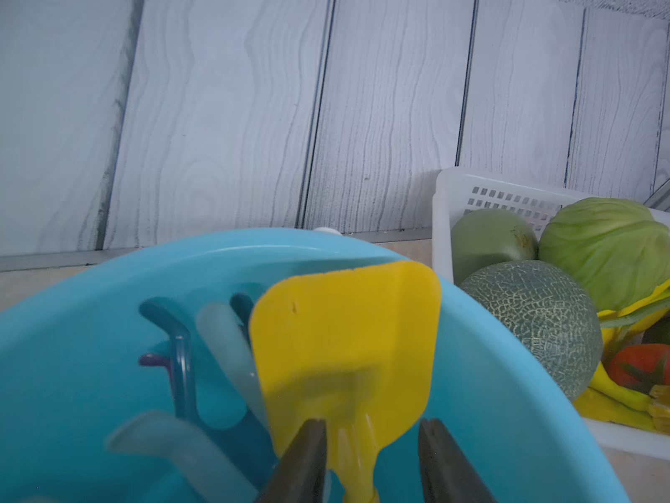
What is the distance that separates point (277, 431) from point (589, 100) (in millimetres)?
477

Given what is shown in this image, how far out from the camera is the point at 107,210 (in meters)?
0.32

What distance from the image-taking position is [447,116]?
1.031 feet

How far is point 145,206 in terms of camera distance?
12.70 inches

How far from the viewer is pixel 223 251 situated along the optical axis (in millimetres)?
126

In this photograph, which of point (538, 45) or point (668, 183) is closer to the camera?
point (538, 45)

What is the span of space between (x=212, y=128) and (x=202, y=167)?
4.2 cm

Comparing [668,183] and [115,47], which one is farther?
[668,183]

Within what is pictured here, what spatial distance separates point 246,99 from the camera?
0.893 feet

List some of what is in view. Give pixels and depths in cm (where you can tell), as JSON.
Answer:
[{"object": "yellow trowel", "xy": [344, 340]}, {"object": "light-blue bucket", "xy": [62, 314], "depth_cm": 10.3}, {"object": "blue fork", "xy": [179, 348]}]

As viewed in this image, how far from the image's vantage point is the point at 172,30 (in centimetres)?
23.6

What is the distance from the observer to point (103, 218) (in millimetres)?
324

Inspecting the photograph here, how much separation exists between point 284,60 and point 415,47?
0.12 m

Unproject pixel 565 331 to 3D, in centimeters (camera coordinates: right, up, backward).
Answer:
(16.1, -5.2, -17.9)

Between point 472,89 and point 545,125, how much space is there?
0.13 metres

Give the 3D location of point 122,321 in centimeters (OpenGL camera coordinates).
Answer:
(-8.1, -2.6, -11.7)

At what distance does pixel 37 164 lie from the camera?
11.07 inches
